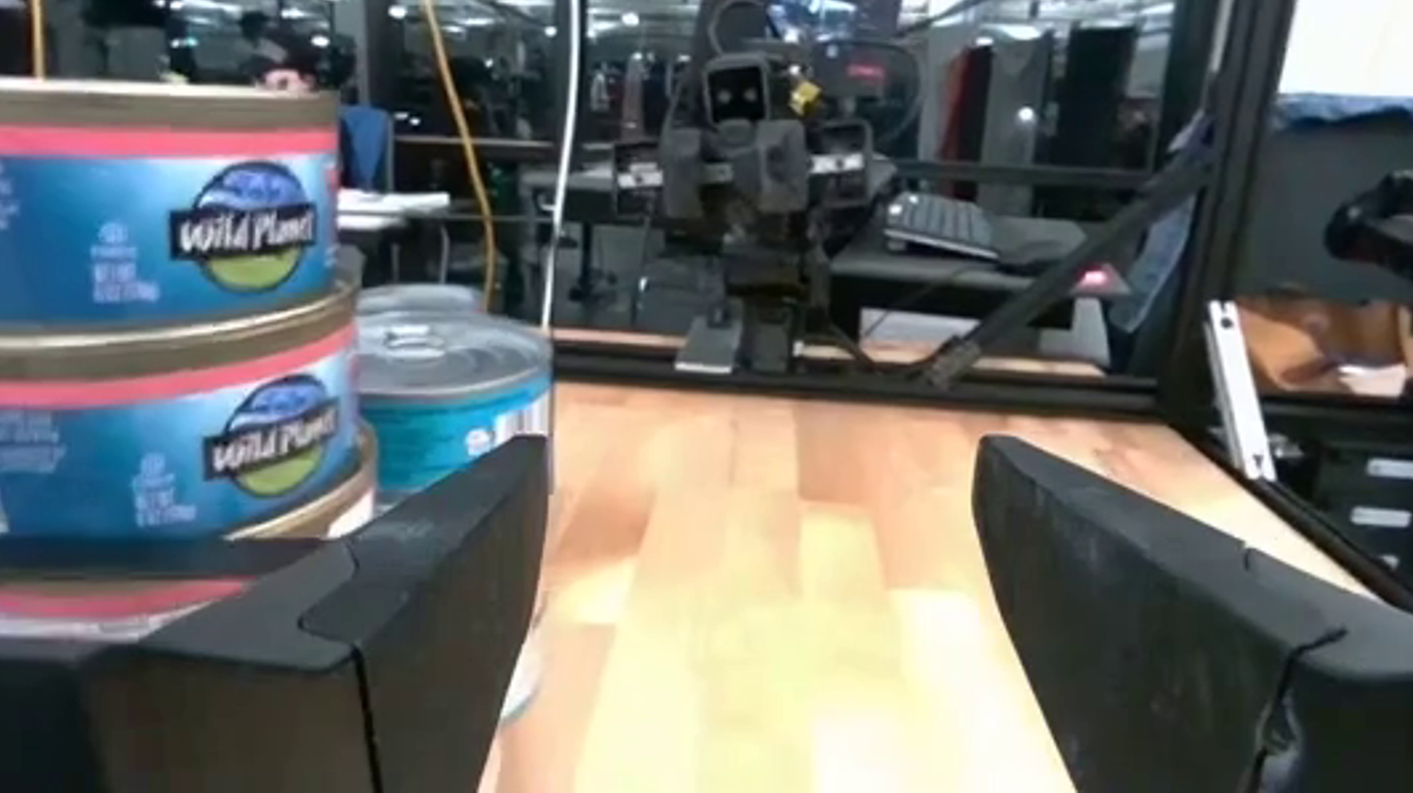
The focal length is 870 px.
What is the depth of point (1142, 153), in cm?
233.8
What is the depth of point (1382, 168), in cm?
94.1
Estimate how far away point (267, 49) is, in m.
2.616
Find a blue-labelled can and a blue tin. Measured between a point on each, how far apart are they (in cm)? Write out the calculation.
Blue-labelled can: at (70, 206), depth ≈ 14.0 cm
Blue tin: at (453, 368), depth ≈ 27.0 cm
Difference across the image ≈ 4.3 cm
Depth difference = 27.0 − 14.0 = 13.0 cm
Straight-line distance = √(difference across the image² + depth difference²) = √(4.3² + 13.0²) = 13.7 cm
